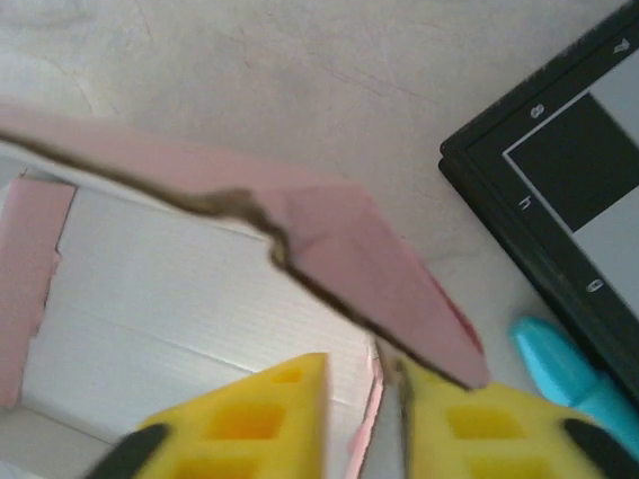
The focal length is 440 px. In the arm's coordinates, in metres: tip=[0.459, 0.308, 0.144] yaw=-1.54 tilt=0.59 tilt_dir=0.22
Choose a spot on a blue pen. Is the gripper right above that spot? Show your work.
Blue pen: pixel (569, 380)
Going straight down, the gripper lands at: (394, 313)
Error right in the image: about 0.071 m
Error up in the image: about -0.024 m
Image right, in the arm's axes = (cos(yaw), sin(yaw)) = (cos(-1.54), sin(-1.54)) = (0.031, -1.000)
Image up, in the arm's axes = (-sin(yaw), cos(yaw)) = (1.000, 0.031)
Move = error right * image right + error up * image up = 0.071 * (0.031, -1.000) + (-0.024) * (1.000, 0.031) = (-0.022, -0.072) m
New position = tip + move = (0.459, 0.308) + (-0.022, -0.072) = (0.437, 0.236) m
Distance to move = sqrt((-0.022)^2 + (-0.072)^2) = 0.075 m
Lined up (within 0.02 m)? 0.075 >= 0.02, so no
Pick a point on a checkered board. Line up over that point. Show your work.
Checkered board: pixel (631, 186)
Going straight down, the gripper lands at: (394, 313)
Error right in the image: about 0.093 m
Error up in the image: about 0.051 m
Image right, in the arm's axes = (cos(yaw), sin(yaw)) = (cos(-1.54), sin(-1.54)) = (0.031, -1.000)
Image up, in the arm's axes = (-sin(yaw), cos(yaw)) = (1.000, 0.031)
Move = error right * image right + error up * image up = 0.093 * (0.031, -1.000) + 0.051 * (1.000, 0.031) = (0.054, -0.091) m
New position = tip + move = (0.459, 0.308) + (0.054, -0.091) = (0.513, 0.217) m
Distance to move = sqrt(0.054^2 + (-0.091)^2) = 0.106 m
Lined up before moving (within 0.02 m)? 0.106 >= 0.02, so no
